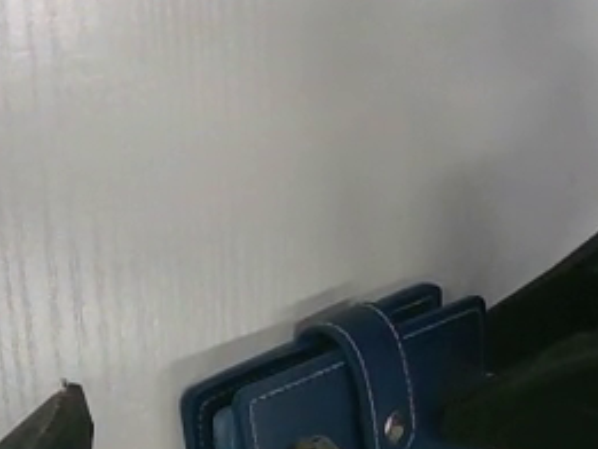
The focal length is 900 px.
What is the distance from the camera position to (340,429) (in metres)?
0.24

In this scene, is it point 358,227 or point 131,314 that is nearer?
point 131,314

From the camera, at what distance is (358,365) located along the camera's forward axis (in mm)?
236

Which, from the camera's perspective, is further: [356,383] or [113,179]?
[356,383]

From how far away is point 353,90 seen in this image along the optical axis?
25.5cm

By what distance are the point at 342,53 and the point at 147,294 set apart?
0.287 ft

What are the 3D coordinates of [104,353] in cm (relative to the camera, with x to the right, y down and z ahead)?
(-4.4, 3.0, 20.0)

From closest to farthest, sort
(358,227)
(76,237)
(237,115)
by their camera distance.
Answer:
1. (76,237)
2. (237,115)
3. (358,227)

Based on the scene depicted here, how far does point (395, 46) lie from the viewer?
0.27m

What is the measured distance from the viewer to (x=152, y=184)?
0.21m

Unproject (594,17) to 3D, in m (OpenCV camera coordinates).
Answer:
(0.107, -0.074, 0.347)

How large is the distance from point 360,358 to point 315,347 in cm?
1.3

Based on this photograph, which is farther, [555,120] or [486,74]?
[555,120]

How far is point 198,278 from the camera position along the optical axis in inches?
8.62

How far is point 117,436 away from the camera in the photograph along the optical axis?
205mm

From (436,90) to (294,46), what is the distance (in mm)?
62

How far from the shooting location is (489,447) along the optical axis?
26.0 centimetres

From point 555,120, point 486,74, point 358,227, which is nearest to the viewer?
point 358,227

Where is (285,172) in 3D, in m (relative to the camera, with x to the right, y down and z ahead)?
(-0.004, -0.013, 0.238)

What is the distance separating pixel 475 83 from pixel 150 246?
135 mm

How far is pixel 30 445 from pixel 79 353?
73 mm

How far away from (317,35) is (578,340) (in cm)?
10.6

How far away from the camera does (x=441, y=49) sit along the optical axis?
0.924 feet
